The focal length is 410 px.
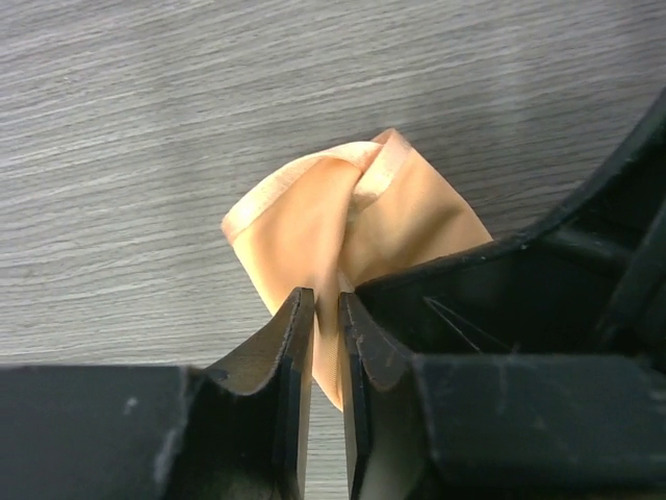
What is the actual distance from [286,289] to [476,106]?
98 mm

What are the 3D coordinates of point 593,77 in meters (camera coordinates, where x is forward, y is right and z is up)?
(0.144, 0.093, 0.062)

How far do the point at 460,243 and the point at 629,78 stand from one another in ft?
0.271

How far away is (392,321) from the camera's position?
0.140m

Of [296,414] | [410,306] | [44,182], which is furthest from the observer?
[44,182]

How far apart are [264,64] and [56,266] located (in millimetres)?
140

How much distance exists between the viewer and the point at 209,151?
175 millimetres

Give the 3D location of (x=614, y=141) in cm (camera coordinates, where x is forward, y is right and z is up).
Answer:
(14.6, 10.1, 4.0)

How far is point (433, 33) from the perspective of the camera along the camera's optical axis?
0.498 feet

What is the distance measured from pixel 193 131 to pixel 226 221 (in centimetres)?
5.2

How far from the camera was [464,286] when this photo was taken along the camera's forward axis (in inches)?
4.64

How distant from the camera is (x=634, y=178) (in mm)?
78

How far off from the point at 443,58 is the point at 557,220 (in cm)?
9.2

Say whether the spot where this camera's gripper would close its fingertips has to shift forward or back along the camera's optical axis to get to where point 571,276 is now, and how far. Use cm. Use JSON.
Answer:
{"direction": "back", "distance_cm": 5.8}

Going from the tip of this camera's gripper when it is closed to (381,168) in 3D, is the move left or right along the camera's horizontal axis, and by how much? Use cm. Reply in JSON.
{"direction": "right", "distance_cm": 1.9}

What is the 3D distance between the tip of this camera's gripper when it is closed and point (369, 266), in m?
0.021

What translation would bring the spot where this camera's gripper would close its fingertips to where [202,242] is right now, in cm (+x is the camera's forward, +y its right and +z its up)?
(3.2, -5.5, 2.3)

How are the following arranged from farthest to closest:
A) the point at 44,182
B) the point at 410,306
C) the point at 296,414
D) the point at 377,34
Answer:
the point at 44,182, the point at 377,34, the point at 410,306, the point at 296,414

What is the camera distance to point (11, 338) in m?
0.209

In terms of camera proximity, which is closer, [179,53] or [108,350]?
[179,53]

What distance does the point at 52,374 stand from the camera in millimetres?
34

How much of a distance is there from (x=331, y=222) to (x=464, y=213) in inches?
1.86

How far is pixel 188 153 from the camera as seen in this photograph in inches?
6.95

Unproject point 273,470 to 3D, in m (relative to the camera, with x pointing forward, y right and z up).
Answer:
(0.065, -0.010, -0.035)

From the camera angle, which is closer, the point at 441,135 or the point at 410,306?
the point at 410,306

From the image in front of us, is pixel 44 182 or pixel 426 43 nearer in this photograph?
pixel 426 43

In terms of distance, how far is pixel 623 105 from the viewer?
0.144 meters
